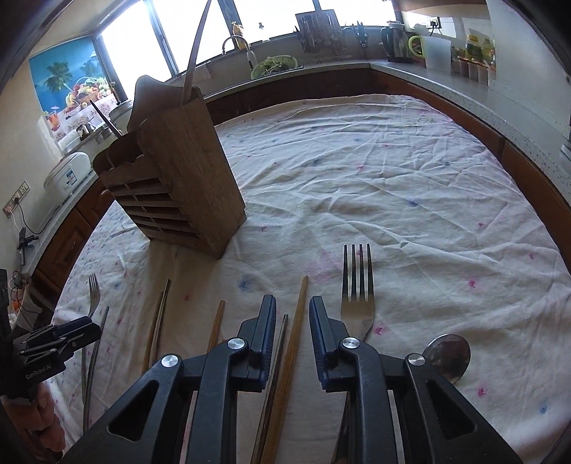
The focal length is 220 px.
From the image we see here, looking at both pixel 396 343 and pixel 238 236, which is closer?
pixel 396 343

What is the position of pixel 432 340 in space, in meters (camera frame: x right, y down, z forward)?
(0.090, 0.060, 0.108)

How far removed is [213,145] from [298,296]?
14.0cm

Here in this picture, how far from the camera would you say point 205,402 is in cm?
4.5

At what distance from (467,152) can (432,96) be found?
0.336 m

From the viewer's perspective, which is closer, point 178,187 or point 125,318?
point 178,187

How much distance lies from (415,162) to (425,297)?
175 millimetres

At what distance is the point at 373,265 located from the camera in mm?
155

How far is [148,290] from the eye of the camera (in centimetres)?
19.5

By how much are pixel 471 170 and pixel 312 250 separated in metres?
0.226

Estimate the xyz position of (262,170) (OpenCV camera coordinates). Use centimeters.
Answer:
(-3.8, -10.1, 28.5)

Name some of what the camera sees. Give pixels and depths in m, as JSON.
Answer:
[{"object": "spoon", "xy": [447, 357], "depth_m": 0.088}, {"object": "fork", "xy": [357, 313], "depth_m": 0.136}, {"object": "wooden utensil holder", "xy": [178, 178], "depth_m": 0.142}, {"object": "darker chopstick", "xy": [280, 342], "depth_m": 0.136}, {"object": "wooden chopstick", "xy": [301, 314], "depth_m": 0.147}]

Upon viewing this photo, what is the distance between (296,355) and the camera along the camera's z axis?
0.128m

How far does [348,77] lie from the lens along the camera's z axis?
0.845m

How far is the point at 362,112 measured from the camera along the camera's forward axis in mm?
351

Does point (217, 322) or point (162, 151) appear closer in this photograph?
point (162, 151)

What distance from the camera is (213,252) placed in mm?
195

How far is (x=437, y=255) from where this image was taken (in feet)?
0.470
